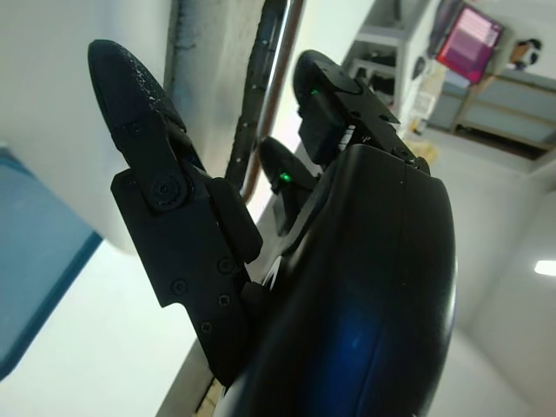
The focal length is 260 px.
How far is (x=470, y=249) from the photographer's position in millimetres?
3736

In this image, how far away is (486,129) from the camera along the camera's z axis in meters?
4.02

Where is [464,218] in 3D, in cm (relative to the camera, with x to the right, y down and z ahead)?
(293.0, 21.7, 388.7)

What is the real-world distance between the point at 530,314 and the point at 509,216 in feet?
4.56

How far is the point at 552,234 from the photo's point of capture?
328.9 centimetres

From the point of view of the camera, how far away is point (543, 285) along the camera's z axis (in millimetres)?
3075

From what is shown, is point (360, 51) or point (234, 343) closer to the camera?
point (234, 343)

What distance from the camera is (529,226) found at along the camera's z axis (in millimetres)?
3631

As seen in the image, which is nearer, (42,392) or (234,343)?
(234,343)

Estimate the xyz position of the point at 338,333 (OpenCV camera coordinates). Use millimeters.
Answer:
(14, 26, 52)

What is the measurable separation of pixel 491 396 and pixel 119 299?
4017mm

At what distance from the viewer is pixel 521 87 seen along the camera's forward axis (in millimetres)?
3161

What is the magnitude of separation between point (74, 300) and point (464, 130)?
5382mm

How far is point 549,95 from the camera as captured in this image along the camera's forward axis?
303.2 centimetres

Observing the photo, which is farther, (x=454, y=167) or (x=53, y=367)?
(x=454, y=167)

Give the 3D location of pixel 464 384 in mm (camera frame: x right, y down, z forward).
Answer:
(2182, 2013, 2838)

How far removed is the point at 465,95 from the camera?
12.135ft

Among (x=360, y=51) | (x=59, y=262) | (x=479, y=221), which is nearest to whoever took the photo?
(x=59, y=262)

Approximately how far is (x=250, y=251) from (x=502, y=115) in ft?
16.55

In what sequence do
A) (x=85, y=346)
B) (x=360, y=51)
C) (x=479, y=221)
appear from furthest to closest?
(x=479, y=221) > (x=360, y=51) > (x=85, y=346)

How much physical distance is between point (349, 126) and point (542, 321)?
4.39 meters

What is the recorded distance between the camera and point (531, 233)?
359.2 cm

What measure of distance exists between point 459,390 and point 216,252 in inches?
159.89
